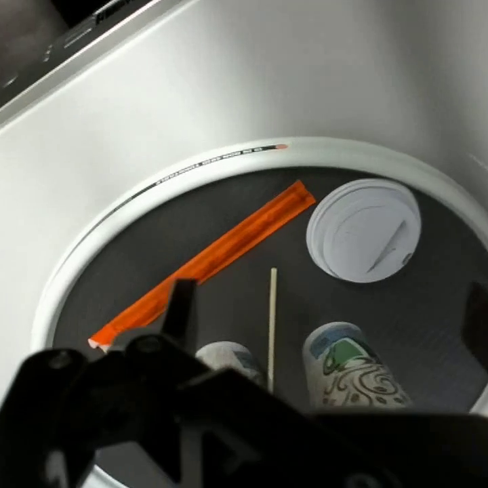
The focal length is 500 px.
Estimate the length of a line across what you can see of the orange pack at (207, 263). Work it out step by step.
True span ≈ 22.3 cm
Edges: (94, 346), (307, 191)
Apparent span = sqrt((307 - 94)^2 + (346 - 191)^2) = 263 px
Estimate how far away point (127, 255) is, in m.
0.392
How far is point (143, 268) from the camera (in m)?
0.398
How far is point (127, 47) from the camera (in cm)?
33.2
